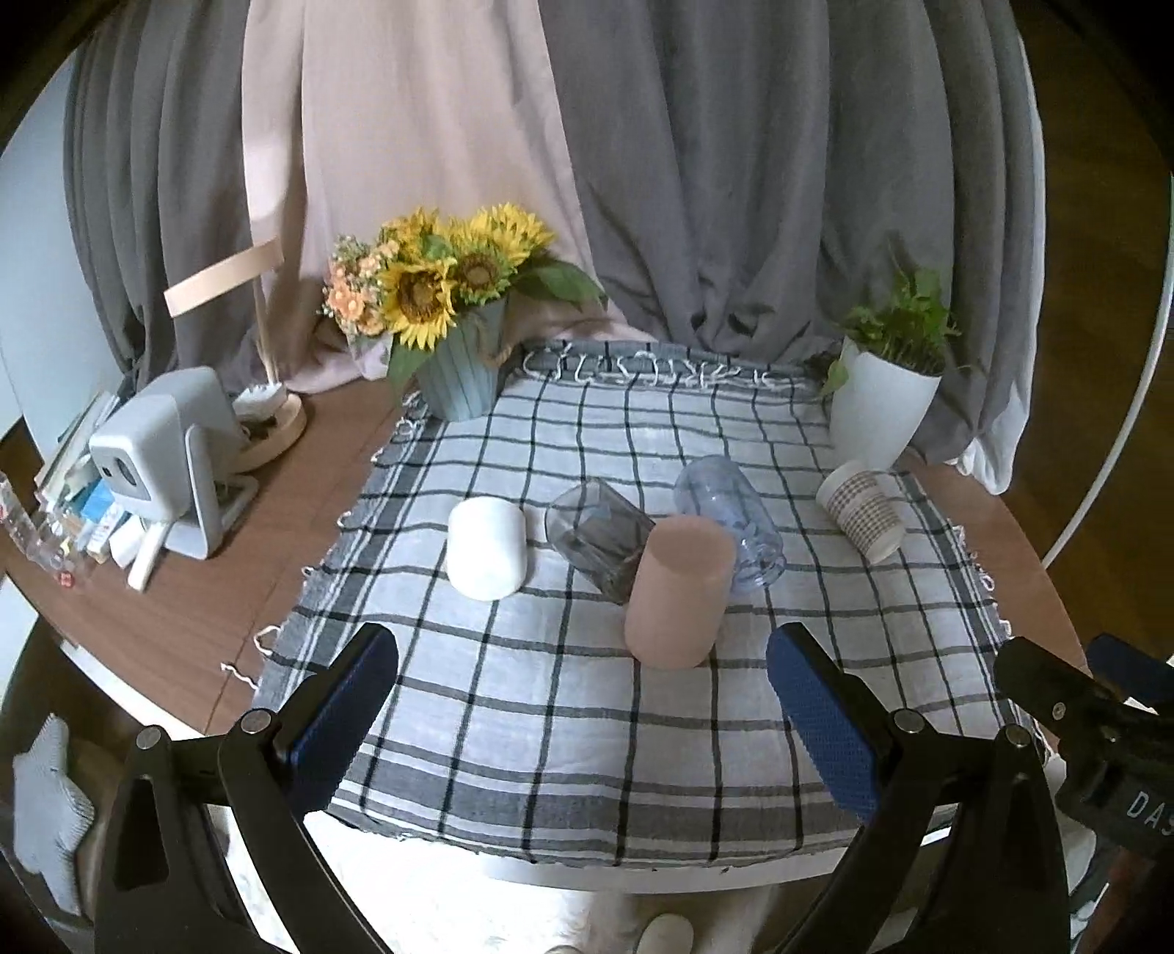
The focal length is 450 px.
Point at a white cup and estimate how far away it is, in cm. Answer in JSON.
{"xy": [487, 547], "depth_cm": 34.0}
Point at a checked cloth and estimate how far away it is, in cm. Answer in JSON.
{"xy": [557, 704], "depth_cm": 29.9}
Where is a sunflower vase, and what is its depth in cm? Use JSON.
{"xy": [461, 366], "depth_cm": 51.7}
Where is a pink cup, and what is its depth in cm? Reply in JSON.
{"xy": [678, 599], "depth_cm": 27.0}
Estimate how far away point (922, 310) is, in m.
0.36
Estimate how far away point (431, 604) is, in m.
0.36
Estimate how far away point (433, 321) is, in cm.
40.3
